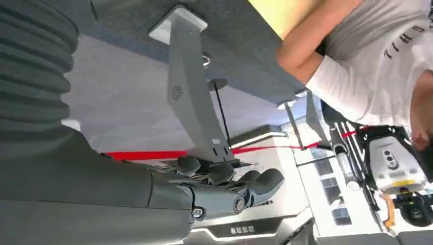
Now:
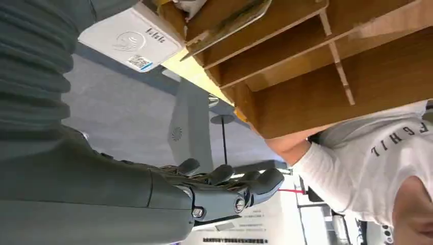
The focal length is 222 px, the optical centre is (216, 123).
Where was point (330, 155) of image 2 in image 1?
[343, 66]
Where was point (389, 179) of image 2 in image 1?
[404, 77]
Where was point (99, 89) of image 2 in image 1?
[85, 65]
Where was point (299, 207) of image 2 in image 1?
[297, 166]
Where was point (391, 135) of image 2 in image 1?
[401, 36]
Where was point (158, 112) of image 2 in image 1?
[150, 84]
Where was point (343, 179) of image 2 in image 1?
[359, 86]
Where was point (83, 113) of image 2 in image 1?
[72, 96]
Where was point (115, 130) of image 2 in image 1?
[108, 112]
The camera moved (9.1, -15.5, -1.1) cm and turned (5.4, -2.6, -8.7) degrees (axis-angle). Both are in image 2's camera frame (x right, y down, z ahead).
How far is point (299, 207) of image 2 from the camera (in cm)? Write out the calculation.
Same point in image 1: (297, 166)
Lens distortion: small
With the camera's turn undone = (297, 166) rotated by (-5.4, 2.6, 8.7) degrees = (301, 202)
Shift in y = 202 − 207 = -5 px, too small to triangulate
Depth ≈ 553.8 cm
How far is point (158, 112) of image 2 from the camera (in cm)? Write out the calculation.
Same point in image 1: (150, 84)
Lens distortion: small
With the camera's turn undone = (150, 84) rotated by (-5.4, 2.6, 8.7) degrees = (167, 97)
Shift in y = 97 − 112 = -15 px
Pixels from centre = 97 − 123 = -26 px
Depth = (focal length × move down − pixels from centre × move ahead) ÷ shift = (222 × (-15.5) − (-26) × (-1.1)) ÷ (-15) = (-3441 − 28.6) ÷ (-15) = -3469.6 ÷ (-15) = 231.3 cm
